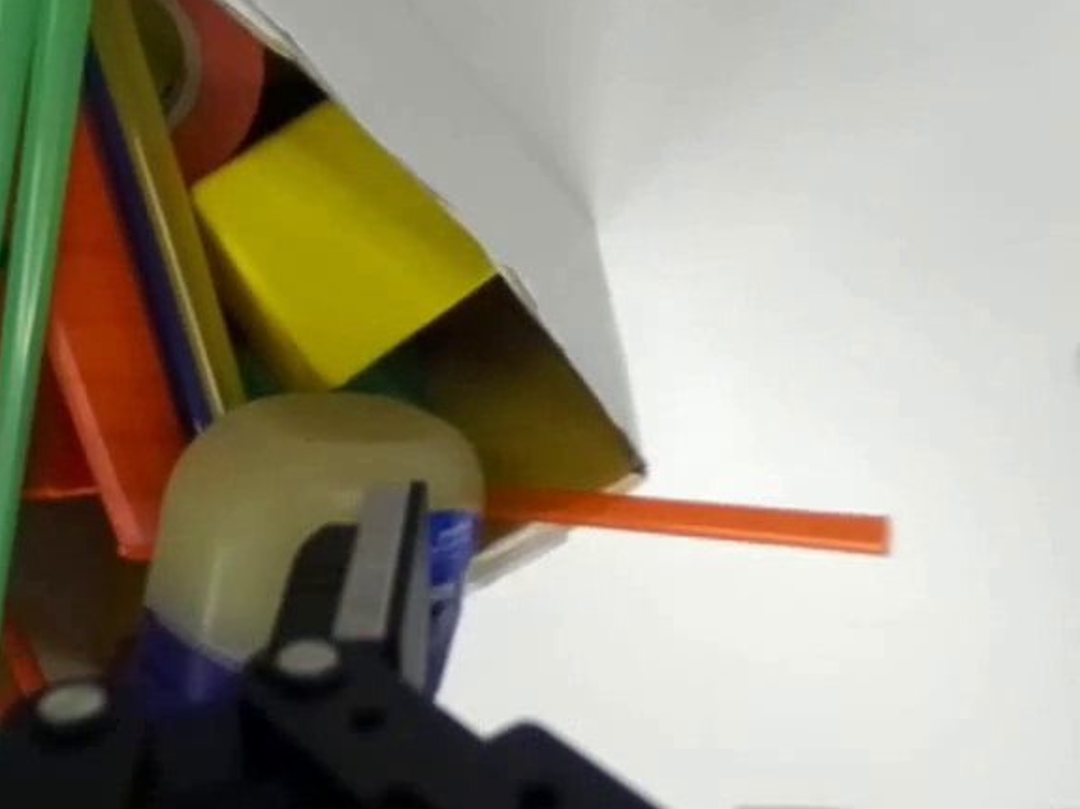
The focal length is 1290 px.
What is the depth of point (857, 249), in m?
0.370
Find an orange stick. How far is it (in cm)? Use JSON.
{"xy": [810, 529], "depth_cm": 26.3}
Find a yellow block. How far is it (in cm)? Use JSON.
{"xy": [350, 262], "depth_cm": 26.1}
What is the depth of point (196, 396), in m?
0.252
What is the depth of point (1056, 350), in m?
0.402
